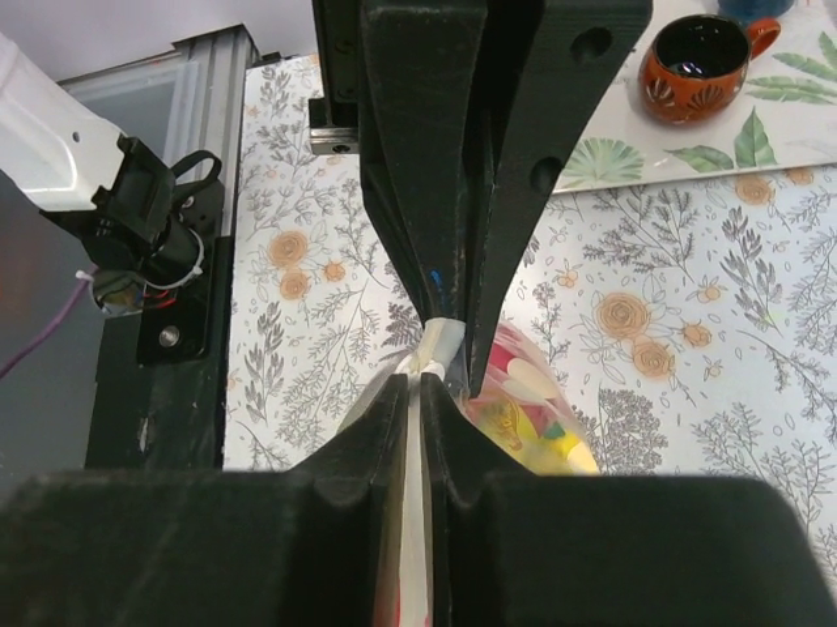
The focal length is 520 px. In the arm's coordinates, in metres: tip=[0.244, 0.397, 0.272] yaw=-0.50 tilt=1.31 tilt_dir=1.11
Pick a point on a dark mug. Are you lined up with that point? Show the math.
Dark mug: at (693, 72)
Going straight down, the gripper lands at: (475, 490)
Offset right in the image ≈ 0.208 m
Offset up in the image ≈ 0.333 m
Image right, in the arm's axes = (cos(yaw), sin(yaw)) = (cos(-0.50), sin(-0.50)) = (0.878, -0.479)
Image up, in the arm's axes = (-sin(yaw), cos(yaw)) = (0.479, 0.878)
Move = offset right · image right + offset up · image up = 0.208 · (0.878, -0.479) + 0.333 · (0.479, 0.878) = (0.342, 0.193) m
New position = tip + move = (0.244, 0.397) + (0.342, 0.193) = (0.586, 0.590) m
Length of the move = √(0.342² + 0.193²) = 0.393 m
Lined up (within 0.02 m)? 0.393 ≥ 0.02, so no
